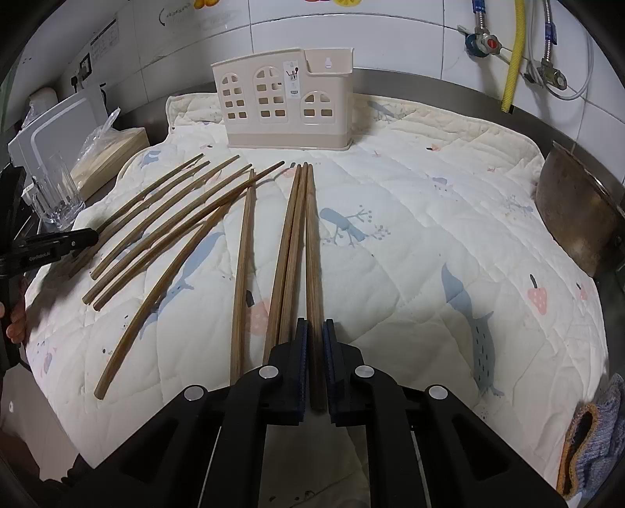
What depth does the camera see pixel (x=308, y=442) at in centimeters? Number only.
8.8

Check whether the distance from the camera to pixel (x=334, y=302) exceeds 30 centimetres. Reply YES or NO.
NO

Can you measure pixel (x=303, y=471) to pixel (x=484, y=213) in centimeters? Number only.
26.0

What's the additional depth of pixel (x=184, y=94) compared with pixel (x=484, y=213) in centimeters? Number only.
16.2

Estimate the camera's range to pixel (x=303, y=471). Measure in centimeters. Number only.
7.9

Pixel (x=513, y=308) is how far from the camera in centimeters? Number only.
12.3

